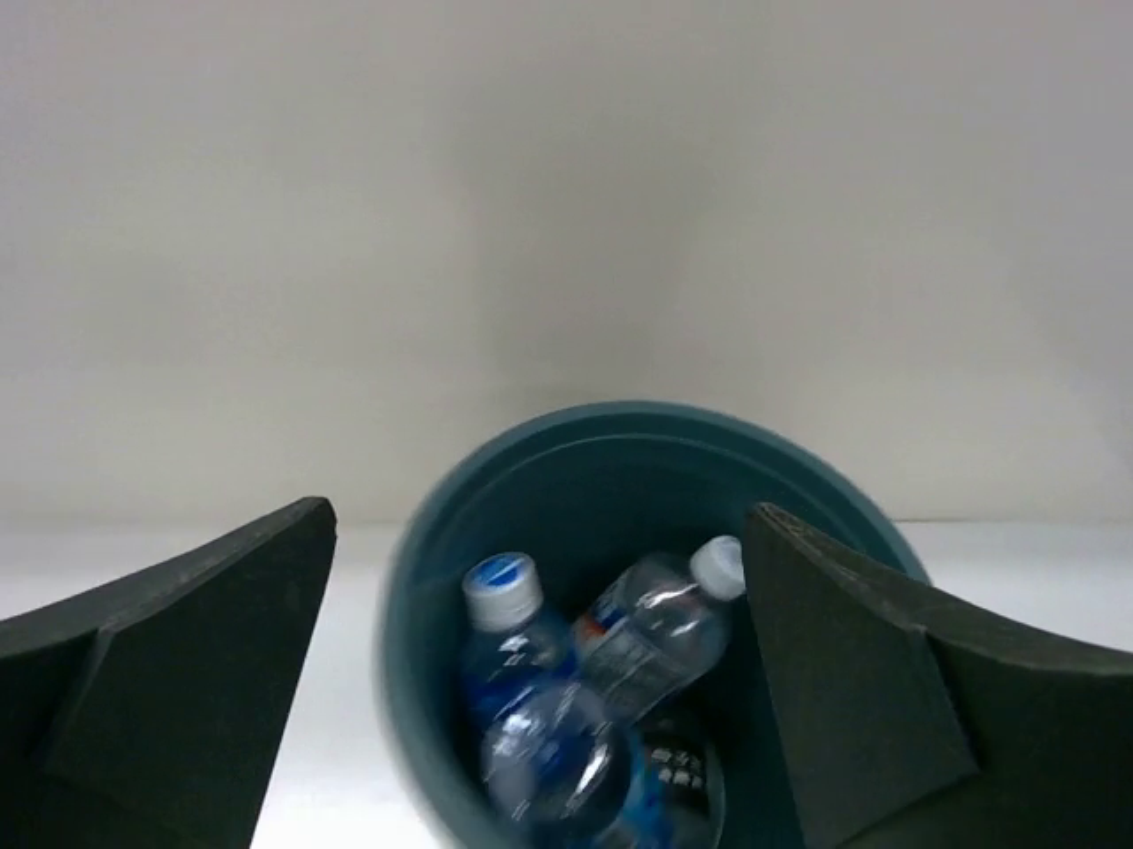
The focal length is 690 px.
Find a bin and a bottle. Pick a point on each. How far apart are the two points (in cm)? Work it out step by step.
Bin: pixel (588, 487), depth ≈ 37.5 cm
Bottle: pixel (655, 632), depth ≈ 34.7 cm
Gap in the image plane ≈ 7.8 cm
Depth gap = 37.5 − 34.7 = 2.8 cm
Total distance = √(gap in the image plane² + depth gap²) = √(7.8² + 2.8²) = 8.3 cm
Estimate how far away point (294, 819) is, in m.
0.43
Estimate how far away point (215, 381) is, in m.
0.46
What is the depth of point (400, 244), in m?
0.38
